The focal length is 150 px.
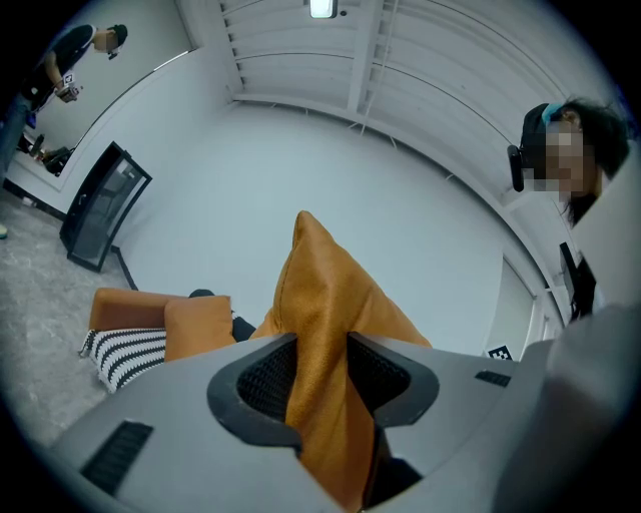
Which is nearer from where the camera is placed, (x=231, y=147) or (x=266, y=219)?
(x=266, y=219)

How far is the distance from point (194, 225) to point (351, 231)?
129.7cm

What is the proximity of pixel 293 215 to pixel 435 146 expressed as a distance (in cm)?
148.1

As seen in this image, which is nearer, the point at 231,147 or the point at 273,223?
the point at 273,223

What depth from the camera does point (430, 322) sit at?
87.9cm

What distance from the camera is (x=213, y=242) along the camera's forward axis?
1.027 m

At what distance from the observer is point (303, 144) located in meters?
1.276

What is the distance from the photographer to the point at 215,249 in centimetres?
101.4

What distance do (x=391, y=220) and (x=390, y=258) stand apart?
11.64 inches

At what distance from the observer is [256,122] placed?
1.410 metres

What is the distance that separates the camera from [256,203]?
1105 millimetres

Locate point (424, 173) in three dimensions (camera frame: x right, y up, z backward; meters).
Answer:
(1.027, 0.836, -1.200)

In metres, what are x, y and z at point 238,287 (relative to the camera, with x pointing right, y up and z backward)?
(-0.550, -0.194, -0.946)

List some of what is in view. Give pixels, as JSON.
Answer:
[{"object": "orange fabric", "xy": [331, 301]}]

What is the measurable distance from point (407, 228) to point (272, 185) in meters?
1.121

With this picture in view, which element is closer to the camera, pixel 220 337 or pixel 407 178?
pixel 220 337

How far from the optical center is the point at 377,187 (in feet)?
3.741

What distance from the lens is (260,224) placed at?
1.060 metres
